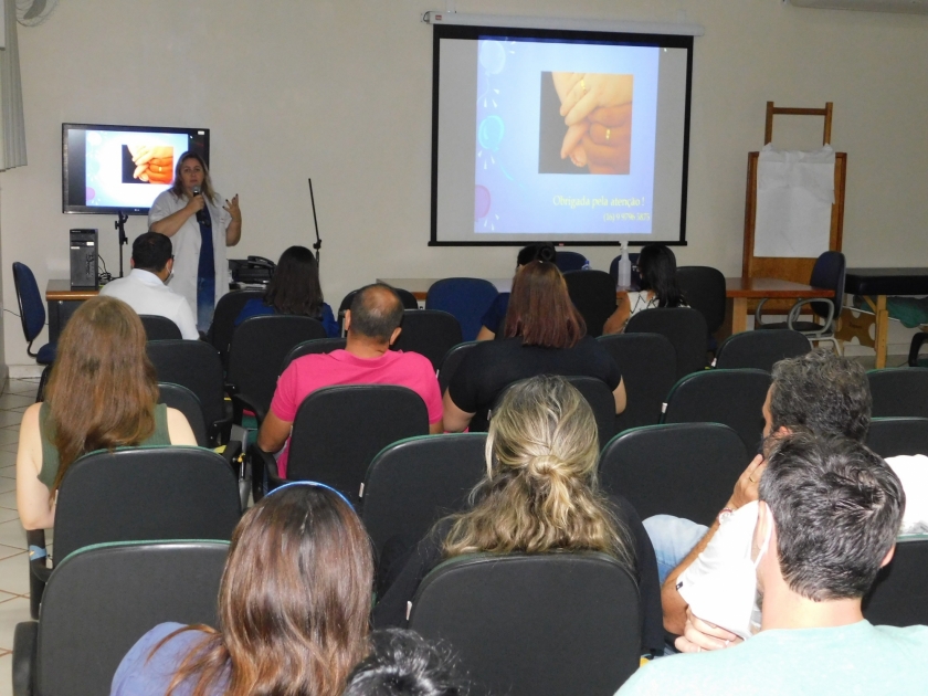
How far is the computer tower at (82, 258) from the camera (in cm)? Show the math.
Edge pixels: (84, 228), (83, 289)
True span ≈ 40.3 cm
Apparent span = sqrt((84 - 83)^2 + (289 - 228)^2) = 61 px
Focal length ≈ 950 px
Distance = focal length * true span / apparent span = 950 * 40.3 / 61 = 627.6 cm
